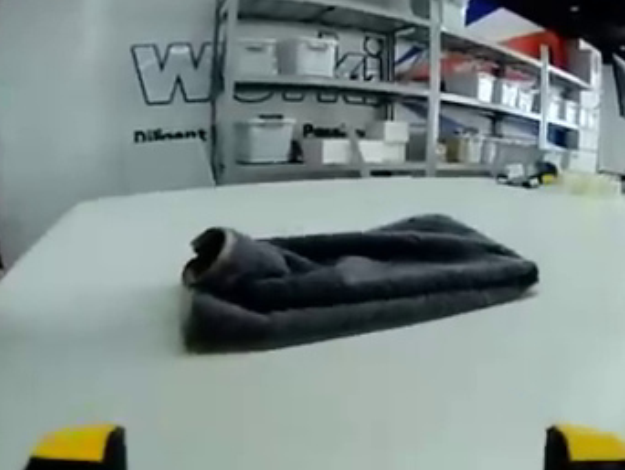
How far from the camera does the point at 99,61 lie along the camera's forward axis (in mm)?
2115

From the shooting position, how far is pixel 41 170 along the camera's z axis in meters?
2.089

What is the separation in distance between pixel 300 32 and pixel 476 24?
7.520ft

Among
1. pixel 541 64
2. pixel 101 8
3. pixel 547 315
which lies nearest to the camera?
pixel 547 315

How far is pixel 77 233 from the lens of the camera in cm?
66.1

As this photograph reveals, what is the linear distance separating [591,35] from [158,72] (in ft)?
19.169

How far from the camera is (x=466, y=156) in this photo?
3181mm

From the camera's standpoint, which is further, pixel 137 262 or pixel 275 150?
pixel 275 150

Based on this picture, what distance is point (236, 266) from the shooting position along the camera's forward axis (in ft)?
1.020

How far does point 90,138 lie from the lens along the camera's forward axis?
7.249 feet

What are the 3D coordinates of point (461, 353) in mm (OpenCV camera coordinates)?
(117, 94, 278)

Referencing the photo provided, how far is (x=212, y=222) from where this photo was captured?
71.9 cm

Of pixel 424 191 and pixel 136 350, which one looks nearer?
pixel 136 350

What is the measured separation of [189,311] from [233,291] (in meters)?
0.080

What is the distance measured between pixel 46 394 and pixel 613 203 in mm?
1669

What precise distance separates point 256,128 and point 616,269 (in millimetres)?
2300

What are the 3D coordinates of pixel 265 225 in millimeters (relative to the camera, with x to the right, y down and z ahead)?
(-84, -17, 687)

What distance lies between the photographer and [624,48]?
13.218 feet

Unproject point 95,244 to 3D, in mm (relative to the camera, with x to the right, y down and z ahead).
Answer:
(-376, 11, 589)

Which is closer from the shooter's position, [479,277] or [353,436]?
[353,436]

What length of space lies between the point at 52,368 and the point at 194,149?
2146mm

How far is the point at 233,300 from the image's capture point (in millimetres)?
305

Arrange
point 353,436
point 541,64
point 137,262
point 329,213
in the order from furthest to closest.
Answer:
point 541,64
point 329,213
point 137,262
point 353,436
